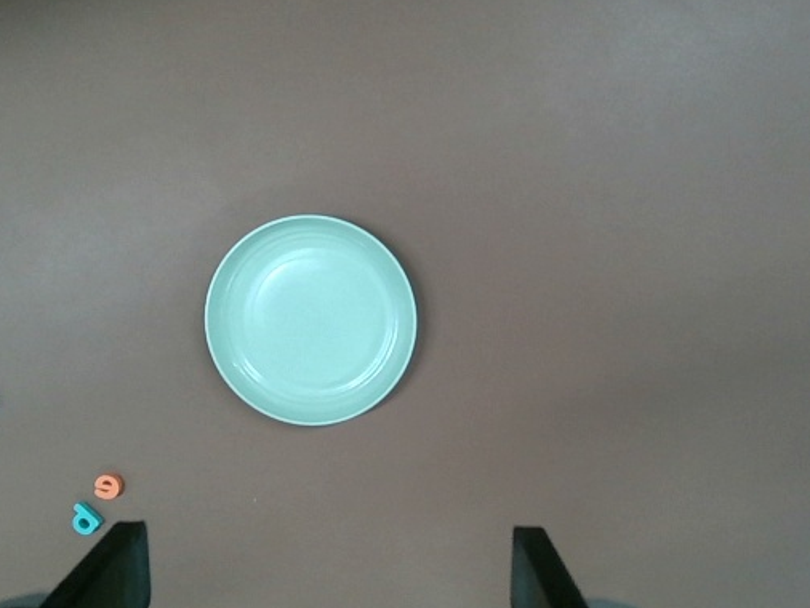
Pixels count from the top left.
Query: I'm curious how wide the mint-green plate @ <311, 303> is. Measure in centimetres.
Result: About 19.9 centimetres.
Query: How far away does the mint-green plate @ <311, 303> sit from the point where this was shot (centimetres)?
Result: About 60.0 centimetres.
